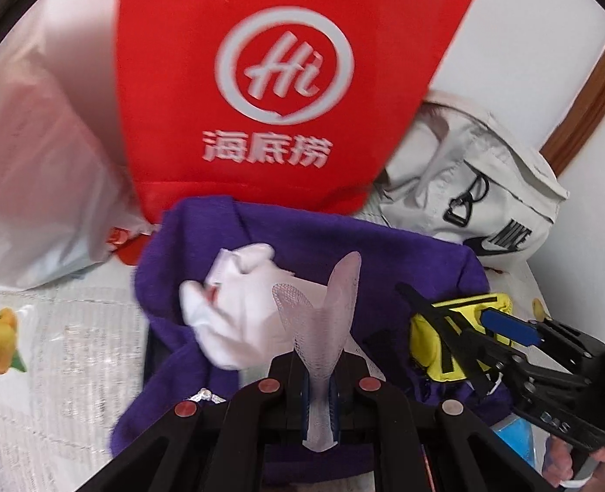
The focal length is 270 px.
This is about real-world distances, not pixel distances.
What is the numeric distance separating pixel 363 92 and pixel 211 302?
182 millimetres

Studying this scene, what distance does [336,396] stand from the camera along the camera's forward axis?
0.07 metres

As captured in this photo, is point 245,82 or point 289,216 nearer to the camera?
point 245,82

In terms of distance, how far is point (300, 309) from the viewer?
121mm

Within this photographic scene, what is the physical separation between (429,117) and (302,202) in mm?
157

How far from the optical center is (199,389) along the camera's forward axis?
0.15 meters

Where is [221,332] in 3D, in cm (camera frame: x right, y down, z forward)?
(-5.1, 5.3, 15.5)

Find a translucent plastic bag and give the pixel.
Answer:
(38, 172)

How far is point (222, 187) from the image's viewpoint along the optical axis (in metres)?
0.21

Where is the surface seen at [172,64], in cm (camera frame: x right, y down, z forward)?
(-8.0, -11.2, 12.1)

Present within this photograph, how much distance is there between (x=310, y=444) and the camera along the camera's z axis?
0.309ft

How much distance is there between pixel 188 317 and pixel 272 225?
0.11 m

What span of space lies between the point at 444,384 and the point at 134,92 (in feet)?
1.08

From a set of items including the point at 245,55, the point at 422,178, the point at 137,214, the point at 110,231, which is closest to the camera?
the point at 245,55

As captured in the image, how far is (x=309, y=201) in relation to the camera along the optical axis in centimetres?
24.8

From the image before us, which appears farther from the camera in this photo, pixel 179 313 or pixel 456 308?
pixel 456 308

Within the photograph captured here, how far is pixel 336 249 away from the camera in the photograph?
10.14 inches

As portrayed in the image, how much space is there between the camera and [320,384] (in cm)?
8.9
